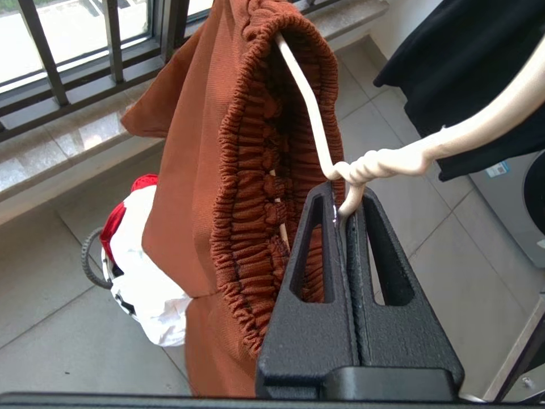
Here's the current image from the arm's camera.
Tell me which of point (179,311) and point (402,123) is more distant from the lens.
point (402,123)
Point (168,342) is how far from point (179,311), in inches? Digits only.
3
Estimate the camera's range to point (179,311). Answer in inches. Digits only.
32
what depth is point (168,342) at
Answer in inches. Digits only.
32
How much is the distance from point (402,123) to point (179,311), in inches? Digits only.
53
